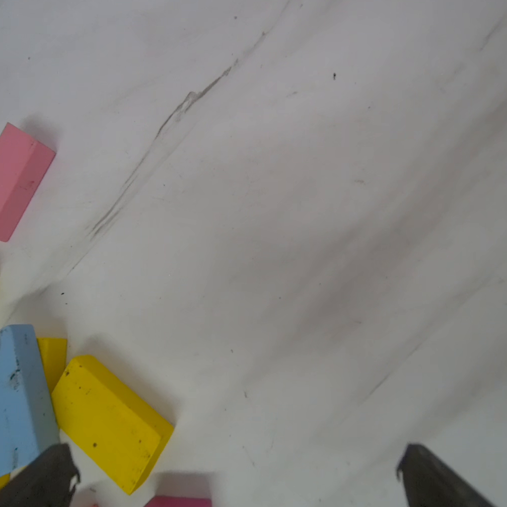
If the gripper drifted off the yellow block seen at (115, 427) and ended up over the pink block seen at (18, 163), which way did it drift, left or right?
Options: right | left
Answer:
left
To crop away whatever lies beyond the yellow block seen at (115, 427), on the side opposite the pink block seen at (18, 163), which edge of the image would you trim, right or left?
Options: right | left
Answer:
right
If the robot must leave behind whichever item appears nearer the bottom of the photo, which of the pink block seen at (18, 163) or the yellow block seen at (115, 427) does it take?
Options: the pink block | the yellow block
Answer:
the pink block
